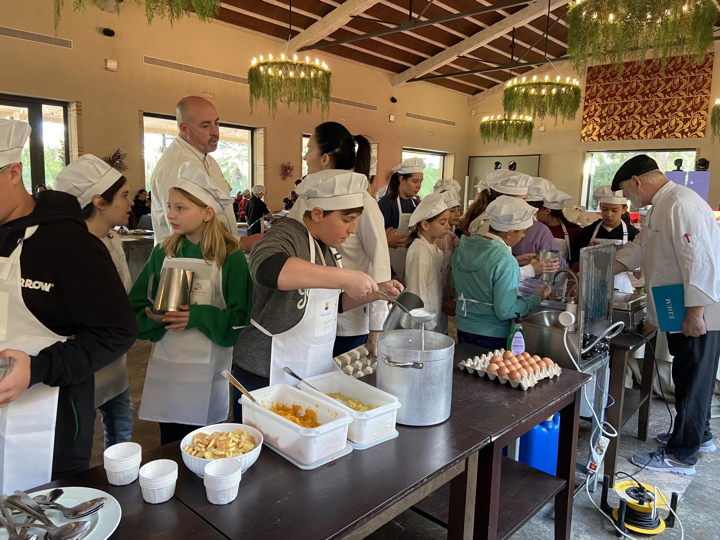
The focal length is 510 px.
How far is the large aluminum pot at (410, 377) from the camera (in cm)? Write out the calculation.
Opposite edges: (415, 329), (415, 426)
Physical span: about 26.3 cm
Span in the image = 426 - 329 = 97 px
Depth = focal length * physical span / span in the image = 510 * 26.3 / 97 = 138.3 cm
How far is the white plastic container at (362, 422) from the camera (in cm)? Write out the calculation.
Opposite edges: (328, 372), (389, 439)
Physical span: about 23.3 cm
Span in the image = sqrt((389 - 328)^2 + (439 - 372)^2) = 91 px
Depth = focal length * physical span / span in the image = 510 * 23.3 / 91 = 130.6 cm
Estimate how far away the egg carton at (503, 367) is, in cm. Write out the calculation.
Opposite edges: (458, 365), (561, 372)
Physical span: about 37.4 cm
Span in the image = sqrt((561 - 458)^2 + (372 - 365)^2) = 103 px
Depth = focal length * physical span / span in the image = 510 * 37.4 / 103 = 185.2 cm
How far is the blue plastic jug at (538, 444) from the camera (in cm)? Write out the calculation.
Opposite edges: (558, 412), (553, 475)
Physical span: about 27.6 cm
Span in the image = sqrt((558 - 553)^2 + (475 - 412)^2) = 63 px
Depth = focal length * physical span / span in the image = 510 * 27.6 / 63 = 223.4 cm
